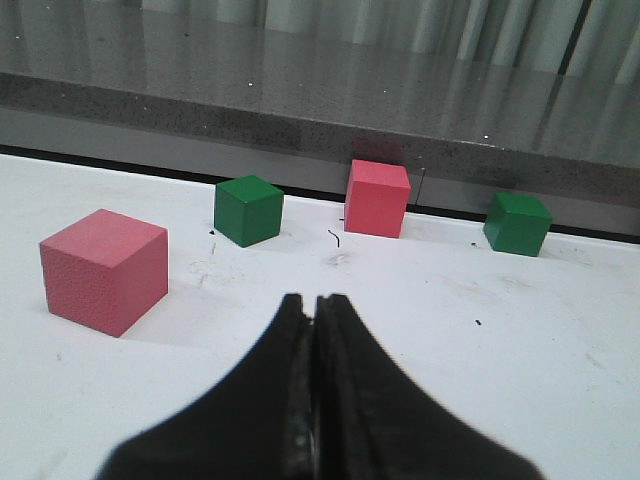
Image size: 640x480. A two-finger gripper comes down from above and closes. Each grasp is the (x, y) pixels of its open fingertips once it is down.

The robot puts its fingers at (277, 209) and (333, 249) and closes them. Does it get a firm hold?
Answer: No

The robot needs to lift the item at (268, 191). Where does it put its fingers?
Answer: [[209, 227], [285, 208]]

